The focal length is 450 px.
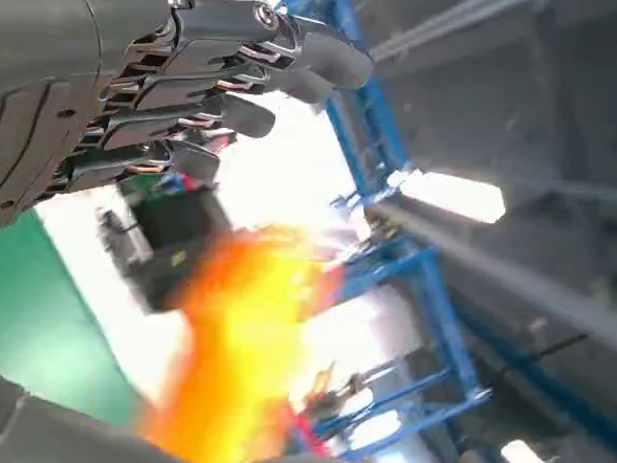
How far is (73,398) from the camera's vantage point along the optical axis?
1.990ft

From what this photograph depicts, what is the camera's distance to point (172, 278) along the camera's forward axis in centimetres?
109.9

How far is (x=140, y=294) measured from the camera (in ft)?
3.492

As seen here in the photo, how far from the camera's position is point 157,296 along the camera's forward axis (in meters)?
1.077

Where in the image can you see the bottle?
(239, 350)

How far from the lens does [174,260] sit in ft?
3.718

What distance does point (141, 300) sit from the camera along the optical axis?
41.90 inches
